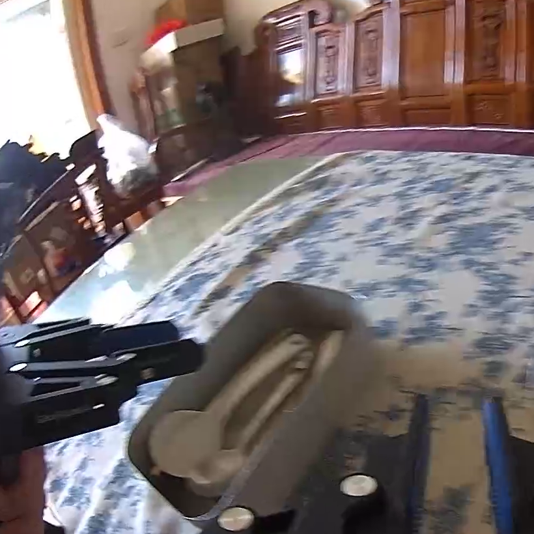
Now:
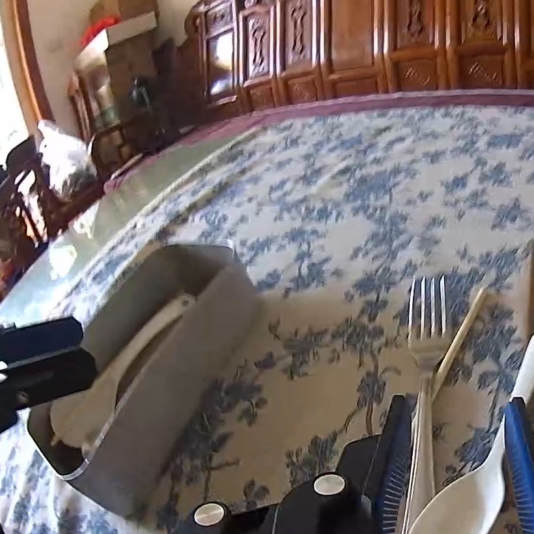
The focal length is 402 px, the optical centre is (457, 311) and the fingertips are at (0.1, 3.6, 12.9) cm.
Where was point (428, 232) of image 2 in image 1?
out of view
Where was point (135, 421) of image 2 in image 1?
[271, 467]
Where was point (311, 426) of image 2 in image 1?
[442, 477]
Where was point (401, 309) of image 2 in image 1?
[519, 373]
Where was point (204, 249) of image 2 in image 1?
[323, 295]
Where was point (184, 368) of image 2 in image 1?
[316, 418]
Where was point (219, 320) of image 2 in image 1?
[347, 372]
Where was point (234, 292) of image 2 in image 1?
[359, 345]
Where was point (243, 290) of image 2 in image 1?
[364, 340]
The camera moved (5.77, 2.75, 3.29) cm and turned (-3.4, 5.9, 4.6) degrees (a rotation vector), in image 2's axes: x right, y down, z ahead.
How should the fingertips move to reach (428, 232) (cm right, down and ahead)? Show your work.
Same point in image 1: out of view, so can't triangulate
Estimated depth ≈ 33.7 cm
Right of the camera = (x - centre x) * depth / focal length = (428 - 457) * 33.7 / 402 = -2.4 cm
Down from the camera = (y - centre y) * depth / focal length = (232 - 311) * 33.7 / 402 = -6.6 cm
From the fingertips = (right, down, depth) - fingertips = (-2.4, -6.6, 33.7) - (0.1, 3.6, 12.9) = (-2.5, -10.2, 20.8) cm
Between the fingers? no
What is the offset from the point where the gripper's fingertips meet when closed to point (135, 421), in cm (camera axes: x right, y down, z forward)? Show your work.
Same point in image 1: (271, 467)
Lens distortion: too large to triangulate
Estimated depth ≈ 16.8 cm
Right of the camera ≈ -18.4 cm
Down from the camera ≈ 6.3 cm
From the fingertips = (right, down, depth) - fingertips = (-18.4, 6.3, 16.8) - (0.1, 3.6, 12.9) = (-18.5, 2.7, 3.9) cm
Between the fingers? no
